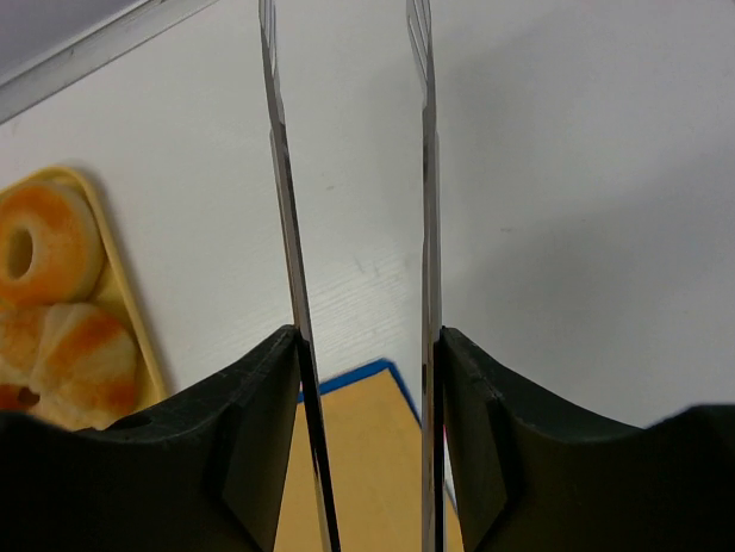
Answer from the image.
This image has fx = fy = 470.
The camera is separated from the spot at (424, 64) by 31.1 cm.
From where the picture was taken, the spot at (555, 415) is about 7.6 cm away.
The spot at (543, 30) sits 29.8 cm from the camera.
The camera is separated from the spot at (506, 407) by 8.1 cm.
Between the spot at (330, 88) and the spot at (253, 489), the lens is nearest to the spot at (253, 489).
